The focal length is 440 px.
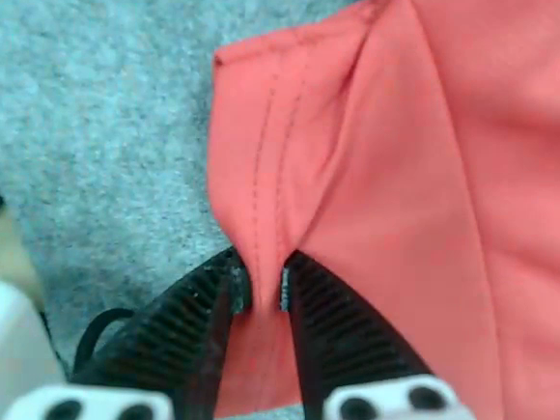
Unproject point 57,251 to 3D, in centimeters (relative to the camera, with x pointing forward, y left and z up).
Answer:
(11.8, 5.9, -1.1)

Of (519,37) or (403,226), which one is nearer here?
(519,37)

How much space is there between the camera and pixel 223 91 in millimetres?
97

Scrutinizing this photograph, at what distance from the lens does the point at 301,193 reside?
10.8cm

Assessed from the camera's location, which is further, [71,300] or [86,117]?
[71,300]

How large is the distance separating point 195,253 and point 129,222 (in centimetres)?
1.9

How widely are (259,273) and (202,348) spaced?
2.8cm

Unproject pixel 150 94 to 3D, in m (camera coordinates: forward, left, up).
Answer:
(0.099, 0.029, 0.026)

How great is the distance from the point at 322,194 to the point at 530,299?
0.067m

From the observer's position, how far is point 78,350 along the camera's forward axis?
5.18 inches

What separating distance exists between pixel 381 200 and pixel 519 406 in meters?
0.087

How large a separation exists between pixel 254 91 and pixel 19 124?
0.054 meters

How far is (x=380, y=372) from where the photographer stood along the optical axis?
0.085 meters

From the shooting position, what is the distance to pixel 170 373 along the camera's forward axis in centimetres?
8.5

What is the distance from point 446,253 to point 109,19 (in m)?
0.097

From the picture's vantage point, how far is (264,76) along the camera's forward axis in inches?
3.78

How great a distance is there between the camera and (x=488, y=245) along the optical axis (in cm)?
11.5

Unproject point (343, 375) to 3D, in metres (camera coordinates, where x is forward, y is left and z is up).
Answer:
(0.085, -0.012, -0.032)

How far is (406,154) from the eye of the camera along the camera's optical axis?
10.4cm

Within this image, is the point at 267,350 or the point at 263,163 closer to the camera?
the point at 263,163

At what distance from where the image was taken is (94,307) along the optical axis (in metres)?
0.127
